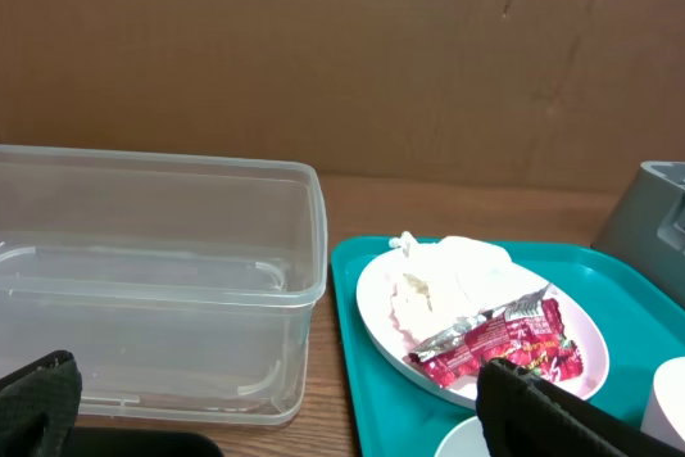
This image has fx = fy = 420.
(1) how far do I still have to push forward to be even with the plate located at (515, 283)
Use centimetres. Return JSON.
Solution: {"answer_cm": 24.5}
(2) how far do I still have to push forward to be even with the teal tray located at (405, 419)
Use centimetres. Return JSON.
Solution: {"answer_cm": 11.7}
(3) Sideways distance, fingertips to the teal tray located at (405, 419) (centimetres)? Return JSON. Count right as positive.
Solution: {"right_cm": 8.2}
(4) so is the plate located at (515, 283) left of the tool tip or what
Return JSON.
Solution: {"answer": false}
